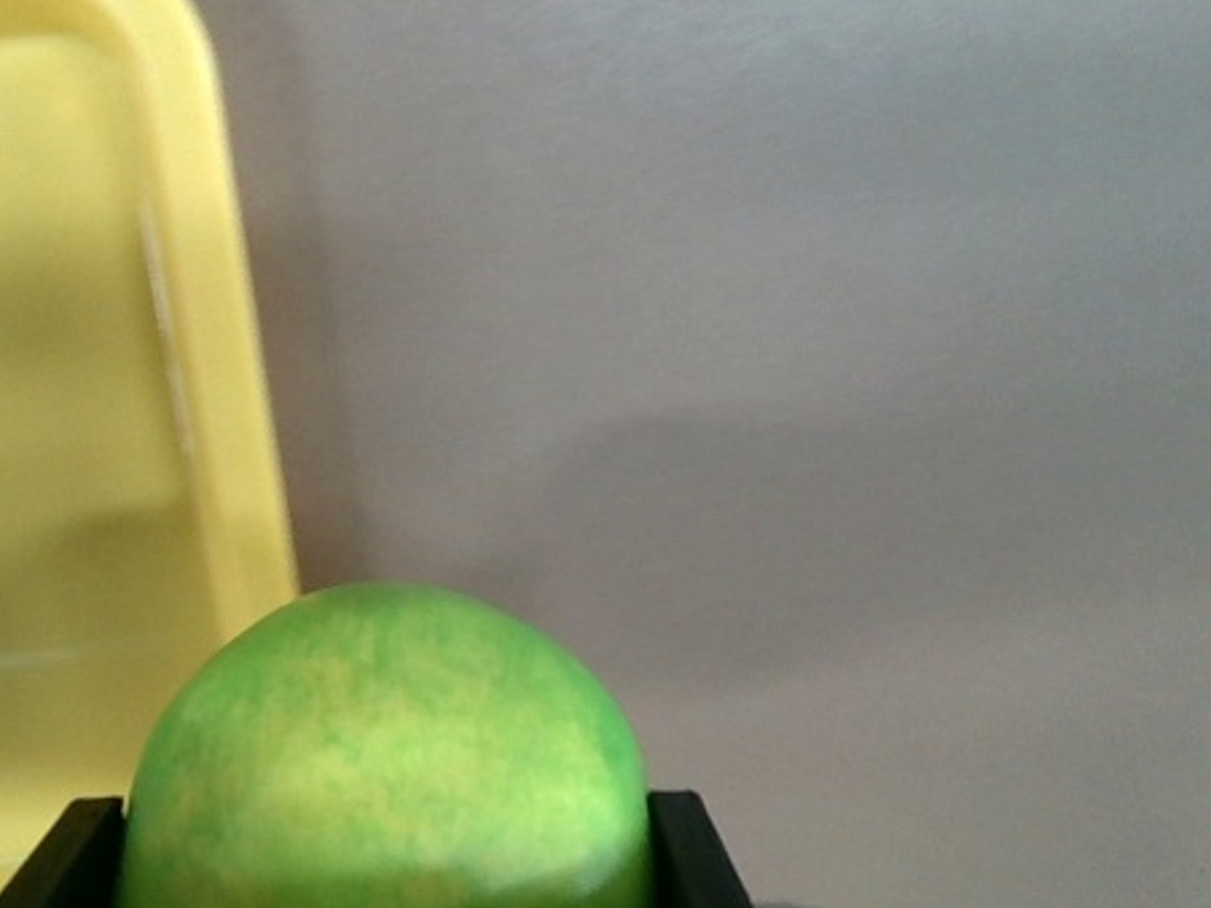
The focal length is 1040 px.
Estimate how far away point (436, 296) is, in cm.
25.5
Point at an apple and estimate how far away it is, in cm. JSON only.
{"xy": [382, 871], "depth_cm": 12.3}
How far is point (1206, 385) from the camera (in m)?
0.279
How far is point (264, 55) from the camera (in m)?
0.234
